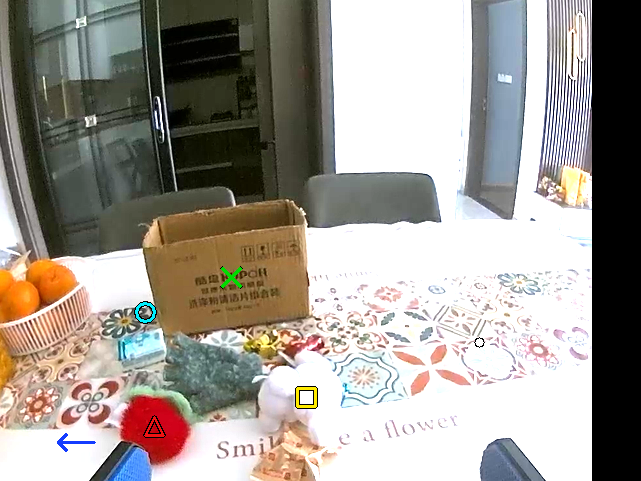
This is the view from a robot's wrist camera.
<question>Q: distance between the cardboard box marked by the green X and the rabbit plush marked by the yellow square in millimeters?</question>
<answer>229 millimeters</answer>
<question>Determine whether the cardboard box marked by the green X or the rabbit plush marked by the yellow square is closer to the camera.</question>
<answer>the rabbit plush</answer>
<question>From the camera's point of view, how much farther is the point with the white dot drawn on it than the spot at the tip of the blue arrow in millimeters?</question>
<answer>136 millimeters</answer>
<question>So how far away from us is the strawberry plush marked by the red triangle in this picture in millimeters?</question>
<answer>356 millimeters</answer>
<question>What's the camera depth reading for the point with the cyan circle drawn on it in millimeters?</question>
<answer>661 millimeters</answer>
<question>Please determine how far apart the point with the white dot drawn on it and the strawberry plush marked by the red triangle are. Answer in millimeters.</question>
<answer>448 millimeters</answer>
